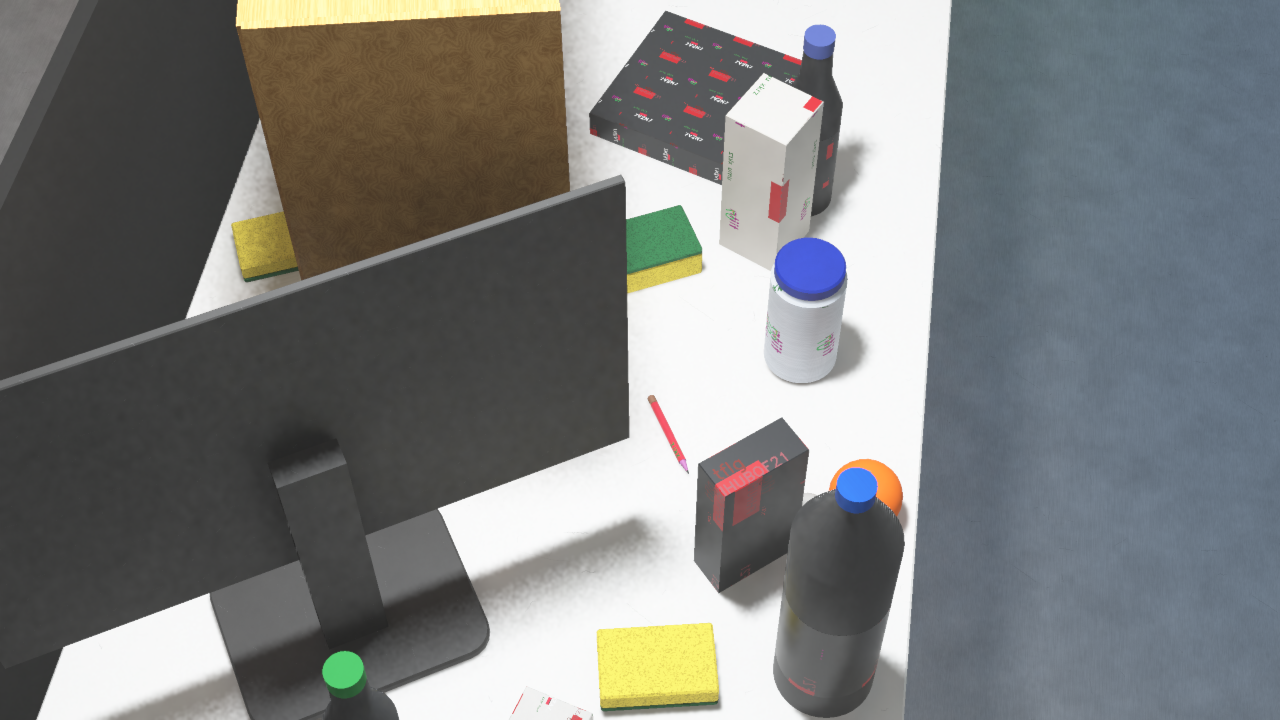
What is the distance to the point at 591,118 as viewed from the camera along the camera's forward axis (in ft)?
6.244

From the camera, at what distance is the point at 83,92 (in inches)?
71.72

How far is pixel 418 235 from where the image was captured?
4.638 feet

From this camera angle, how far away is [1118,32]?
306.0cm

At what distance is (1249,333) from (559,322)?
5.383 ft

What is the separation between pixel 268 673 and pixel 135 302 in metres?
0.645

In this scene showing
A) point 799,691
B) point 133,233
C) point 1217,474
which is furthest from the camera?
point 1217,474

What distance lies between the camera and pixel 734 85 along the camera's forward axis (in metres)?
1.920

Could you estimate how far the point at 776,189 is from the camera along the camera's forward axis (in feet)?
5.616

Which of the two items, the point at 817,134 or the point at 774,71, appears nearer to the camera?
the point at 817,134

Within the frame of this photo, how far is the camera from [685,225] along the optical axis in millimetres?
1801

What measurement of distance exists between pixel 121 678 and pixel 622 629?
1.444 feet

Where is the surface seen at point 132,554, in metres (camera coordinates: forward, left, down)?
(1.373, 0.392, 0.150)

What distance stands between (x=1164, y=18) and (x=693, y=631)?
76.55 inches

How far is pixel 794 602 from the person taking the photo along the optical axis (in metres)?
1.403

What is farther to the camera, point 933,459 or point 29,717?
point 933,459

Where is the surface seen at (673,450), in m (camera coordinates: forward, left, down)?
(1.682, -0.032, 0.086)
